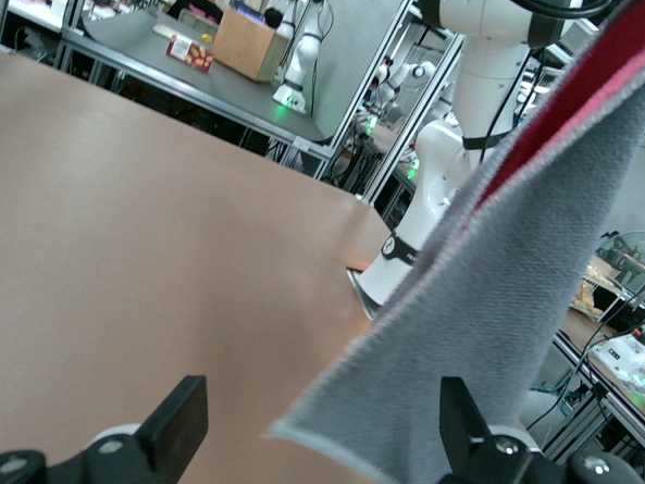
Relative to the gripper's fingertips, the towel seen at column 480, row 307 is positioned 60 mm to the right, 31 mm up and 2 mm forward.
